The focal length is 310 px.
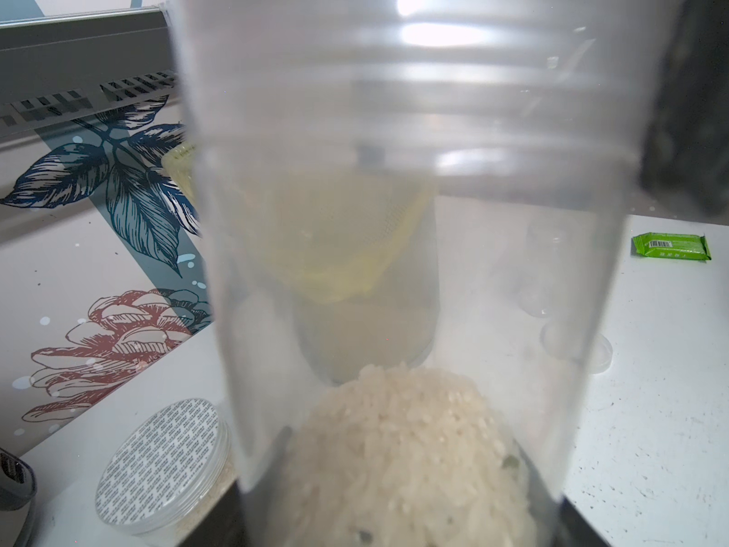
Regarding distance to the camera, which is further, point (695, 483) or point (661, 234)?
point (661, 234)

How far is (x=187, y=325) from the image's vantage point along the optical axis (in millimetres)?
603

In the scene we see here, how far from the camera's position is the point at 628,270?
0.409 m

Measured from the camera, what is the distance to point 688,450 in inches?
9.57

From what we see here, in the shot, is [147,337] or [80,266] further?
[147,337]

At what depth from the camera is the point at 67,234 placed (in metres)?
0.476

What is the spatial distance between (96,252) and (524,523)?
0.623m

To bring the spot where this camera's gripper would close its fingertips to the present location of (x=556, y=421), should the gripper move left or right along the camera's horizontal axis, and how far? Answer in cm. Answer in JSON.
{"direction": "right", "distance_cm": 18.0}

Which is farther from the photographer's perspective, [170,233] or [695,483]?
[170,233]

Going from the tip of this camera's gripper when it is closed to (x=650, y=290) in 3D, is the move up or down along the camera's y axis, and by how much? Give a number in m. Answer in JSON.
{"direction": "up", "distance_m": 0.028}

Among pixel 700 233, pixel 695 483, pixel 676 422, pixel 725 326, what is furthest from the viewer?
pixel 700 233

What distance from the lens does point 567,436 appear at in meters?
0.274

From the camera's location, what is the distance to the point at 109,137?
18.93 inches

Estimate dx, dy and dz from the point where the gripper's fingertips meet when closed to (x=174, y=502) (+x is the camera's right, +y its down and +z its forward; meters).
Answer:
(-0.132, 0.092, 0.120)

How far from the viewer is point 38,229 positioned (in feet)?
1.494

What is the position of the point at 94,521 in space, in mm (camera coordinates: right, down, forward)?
(-281, 244, 353)

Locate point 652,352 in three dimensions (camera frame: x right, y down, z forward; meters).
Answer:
(0.318, 0.082, 0.313)

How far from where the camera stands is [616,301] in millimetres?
376

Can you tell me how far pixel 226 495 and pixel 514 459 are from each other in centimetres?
7.1

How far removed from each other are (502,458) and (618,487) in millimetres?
279

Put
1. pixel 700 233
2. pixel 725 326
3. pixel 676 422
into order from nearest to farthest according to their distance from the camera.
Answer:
pixel 676 422, pixel 725 326, pixel 700 233

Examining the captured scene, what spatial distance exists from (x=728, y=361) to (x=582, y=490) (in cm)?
21.2

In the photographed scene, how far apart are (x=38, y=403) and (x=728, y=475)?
2.656 ft

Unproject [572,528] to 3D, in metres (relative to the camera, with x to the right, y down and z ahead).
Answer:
(0.041, 0.047, 0.058)

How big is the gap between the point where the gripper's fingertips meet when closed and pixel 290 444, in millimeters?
35

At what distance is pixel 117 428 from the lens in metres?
0.448

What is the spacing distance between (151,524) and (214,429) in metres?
0.057
